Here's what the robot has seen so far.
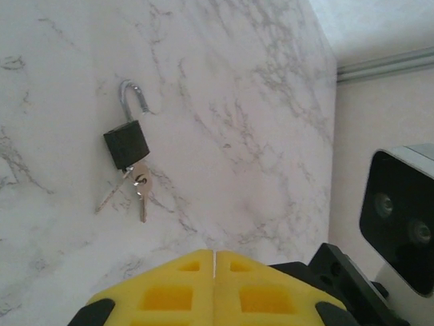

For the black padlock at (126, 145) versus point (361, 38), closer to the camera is the black padlock at (126, 145).
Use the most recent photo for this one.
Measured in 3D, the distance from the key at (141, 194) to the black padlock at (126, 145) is 42 mm.
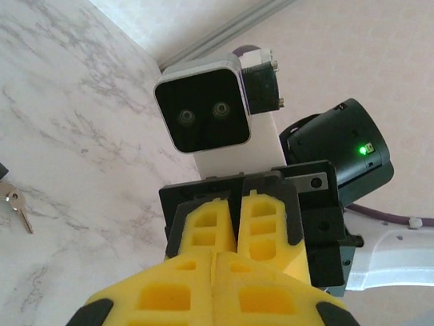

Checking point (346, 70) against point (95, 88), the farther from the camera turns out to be point (346, 70).
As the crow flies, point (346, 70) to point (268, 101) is 698 mm.
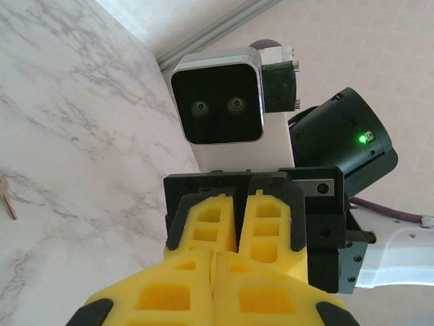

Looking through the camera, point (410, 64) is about 705 mm away.
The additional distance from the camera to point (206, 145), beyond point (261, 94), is 32 mm.
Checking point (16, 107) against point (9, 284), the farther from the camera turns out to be point (16, 107).
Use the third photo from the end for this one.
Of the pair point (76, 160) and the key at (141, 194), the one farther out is the key at (141, 194).
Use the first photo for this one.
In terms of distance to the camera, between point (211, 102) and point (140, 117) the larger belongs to point (211, 102).
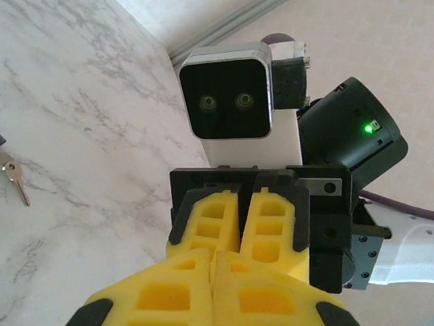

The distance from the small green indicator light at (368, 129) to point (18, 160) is 285 mm.
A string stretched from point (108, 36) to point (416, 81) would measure 647 mm.
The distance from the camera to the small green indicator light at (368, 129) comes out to 217 mm.
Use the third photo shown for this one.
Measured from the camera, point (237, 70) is 140 mm away.
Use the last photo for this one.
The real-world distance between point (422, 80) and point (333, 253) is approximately 687 mm.
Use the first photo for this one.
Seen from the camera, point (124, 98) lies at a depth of 242 mm.
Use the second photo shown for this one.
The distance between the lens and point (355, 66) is 758 mm.
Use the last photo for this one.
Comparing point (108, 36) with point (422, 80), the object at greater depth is point (422, 80).
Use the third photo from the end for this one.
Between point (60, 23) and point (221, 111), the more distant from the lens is point (60, 23).
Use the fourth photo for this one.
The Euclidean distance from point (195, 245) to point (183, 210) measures 21 mm.
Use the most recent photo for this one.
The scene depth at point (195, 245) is 125 mm.
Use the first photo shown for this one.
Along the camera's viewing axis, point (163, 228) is 271 mm out.
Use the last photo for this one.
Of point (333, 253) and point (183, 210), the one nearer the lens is point (183, 210).
